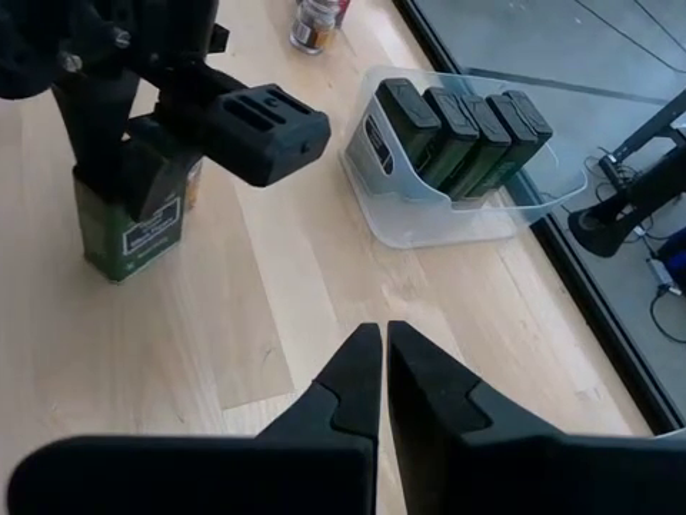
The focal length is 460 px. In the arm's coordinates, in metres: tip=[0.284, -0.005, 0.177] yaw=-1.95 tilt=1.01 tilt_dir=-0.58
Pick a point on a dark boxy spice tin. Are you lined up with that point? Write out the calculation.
Dark boxy spice tin: pixel (140, 226)
Spot straight below the gripper: (252, 481)
Gap right in the image ≈ -0.087 m
Gap up in the image ≈ 0.119 m
Image right, in the arm's axes = (cos(yaw), sin(yaw)) = (cos(-1.95), sin(-1.95)) = (-0.370, -0.929)
Image up, in the arm's axes = (-sin(yaw), cos(yaw)) = (0.929, -0.370)
Move = gap right × image right + gap up × image up = -0.087 × (-0.370, -0.929) + 0.119 × (0.929, -0.370) = (0.143, 0.037) m
Target = tip + move = (0.284, -0.005) + (0.143, 0.037) = (0.427, 0.032) m
Distance to move = √(0.143² + 0.037²) = 0.148 m
Lined up (within 0.02 m)? 0.148 ≥ 0.02, so no
